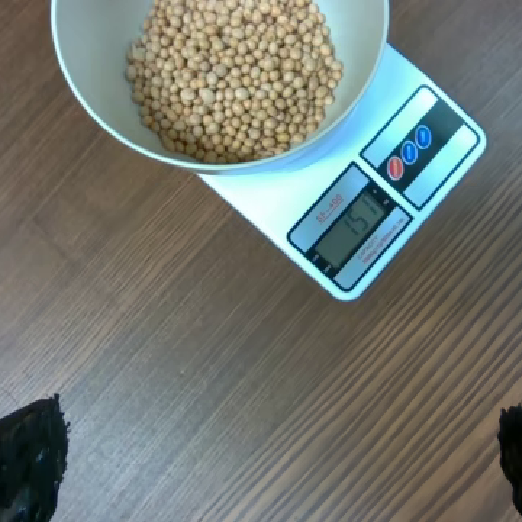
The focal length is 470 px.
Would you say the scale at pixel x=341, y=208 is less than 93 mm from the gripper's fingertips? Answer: no
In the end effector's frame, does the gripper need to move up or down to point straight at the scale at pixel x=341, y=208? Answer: down
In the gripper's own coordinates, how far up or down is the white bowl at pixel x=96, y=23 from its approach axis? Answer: up by 7.7 cm
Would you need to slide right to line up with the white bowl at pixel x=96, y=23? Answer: no
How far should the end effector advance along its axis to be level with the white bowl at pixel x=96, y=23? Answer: approximately 21.4 cm
